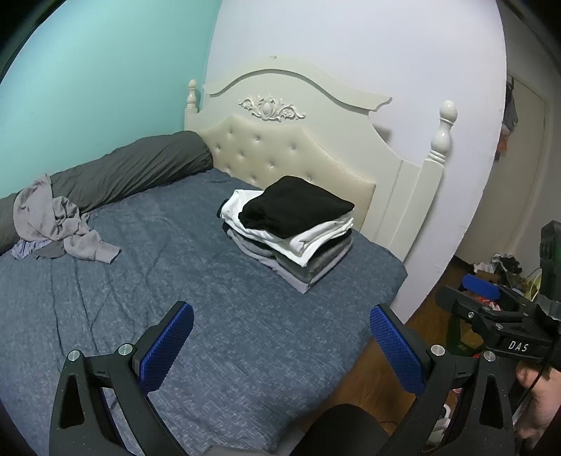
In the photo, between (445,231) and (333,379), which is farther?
(445,231)

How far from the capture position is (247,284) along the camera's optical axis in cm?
55.8

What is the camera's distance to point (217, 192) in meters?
0.96

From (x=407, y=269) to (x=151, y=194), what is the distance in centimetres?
119.2

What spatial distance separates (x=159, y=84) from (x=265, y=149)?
2.780 feet

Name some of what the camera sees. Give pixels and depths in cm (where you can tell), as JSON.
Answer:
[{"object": "headboard", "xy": [281, 154], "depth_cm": 85.5}, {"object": "long dark-grey bolster pillow", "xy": [123, 172], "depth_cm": 78.2}, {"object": "crumpled grey garment", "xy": [60, 225]}]

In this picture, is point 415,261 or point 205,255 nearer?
point 205,255

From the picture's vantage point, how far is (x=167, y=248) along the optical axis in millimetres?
632

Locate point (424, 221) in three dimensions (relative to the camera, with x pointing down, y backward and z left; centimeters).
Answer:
(-6.5, -66.8, -52.4)

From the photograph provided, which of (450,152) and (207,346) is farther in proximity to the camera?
(450,152)

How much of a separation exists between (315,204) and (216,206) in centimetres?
50.2

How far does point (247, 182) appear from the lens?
1038mm

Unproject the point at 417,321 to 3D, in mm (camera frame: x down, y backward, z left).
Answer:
(488, -1048, -811)

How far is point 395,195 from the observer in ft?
2.11

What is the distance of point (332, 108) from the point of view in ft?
2.13

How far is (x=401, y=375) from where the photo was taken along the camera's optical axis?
0.244 feet

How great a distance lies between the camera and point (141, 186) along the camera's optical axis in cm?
86.3

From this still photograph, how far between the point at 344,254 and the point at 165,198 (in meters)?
0.79
